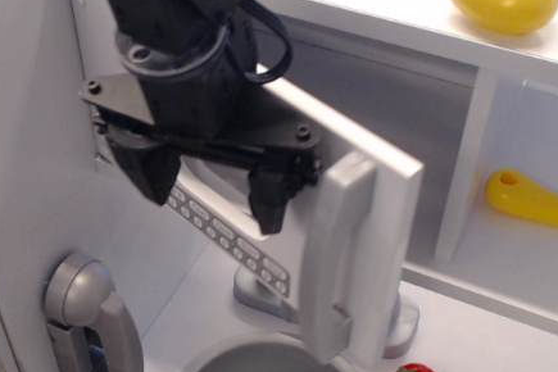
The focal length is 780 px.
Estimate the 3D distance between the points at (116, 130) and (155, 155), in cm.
2.7
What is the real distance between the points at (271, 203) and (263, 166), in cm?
1.8
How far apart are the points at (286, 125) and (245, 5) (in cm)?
4.8
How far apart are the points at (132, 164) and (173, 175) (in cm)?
3.7
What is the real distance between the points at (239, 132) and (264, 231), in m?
0.061
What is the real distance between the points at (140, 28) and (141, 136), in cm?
7.7
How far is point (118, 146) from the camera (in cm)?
33.1
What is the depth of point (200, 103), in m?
0.284
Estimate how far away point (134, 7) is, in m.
0.253
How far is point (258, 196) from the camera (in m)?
0.319
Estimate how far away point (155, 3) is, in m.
0.243
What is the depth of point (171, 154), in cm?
36.5
